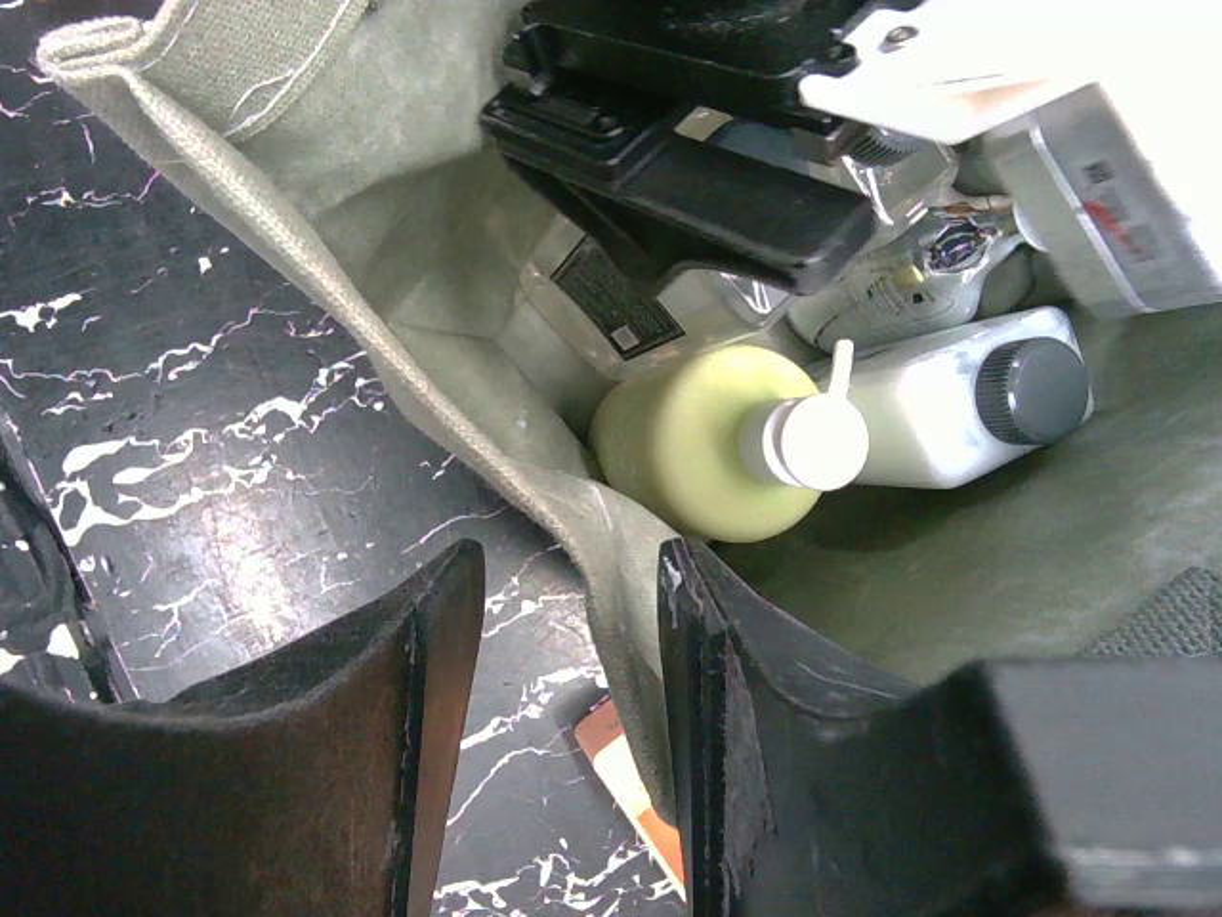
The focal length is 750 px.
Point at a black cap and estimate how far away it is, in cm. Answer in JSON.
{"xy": [1033, 386], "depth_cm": 24.2}
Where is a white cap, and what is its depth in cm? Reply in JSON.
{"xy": [808, 444], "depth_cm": 23.4}
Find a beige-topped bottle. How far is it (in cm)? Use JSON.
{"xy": [728, 444], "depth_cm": 26.7}
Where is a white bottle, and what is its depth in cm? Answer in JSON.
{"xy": [957, 402], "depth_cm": 25.3}
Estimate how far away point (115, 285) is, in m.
0.328
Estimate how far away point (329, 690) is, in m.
0.071
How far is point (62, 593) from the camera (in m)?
0.325
